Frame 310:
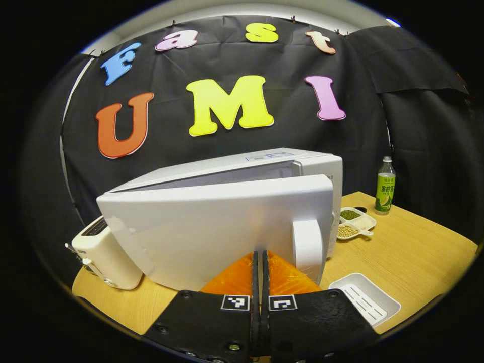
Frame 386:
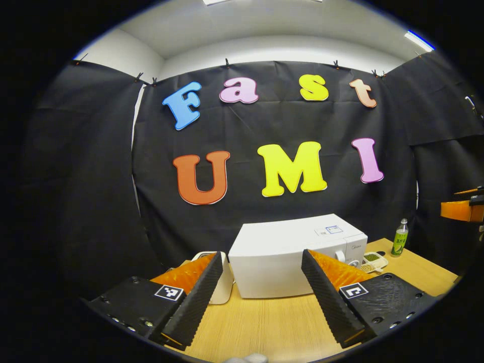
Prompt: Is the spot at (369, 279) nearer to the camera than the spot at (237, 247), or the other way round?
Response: the spot at (369, 279)

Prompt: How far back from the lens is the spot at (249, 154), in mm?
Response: 794 mm

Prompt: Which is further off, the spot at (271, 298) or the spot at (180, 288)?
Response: the spot at (271, 298)

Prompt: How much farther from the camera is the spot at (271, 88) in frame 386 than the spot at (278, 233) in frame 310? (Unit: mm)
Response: 641 mm

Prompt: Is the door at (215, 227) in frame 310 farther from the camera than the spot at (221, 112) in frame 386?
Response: no

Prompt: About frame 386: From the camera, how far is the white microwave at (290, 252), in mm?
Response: 353 mm

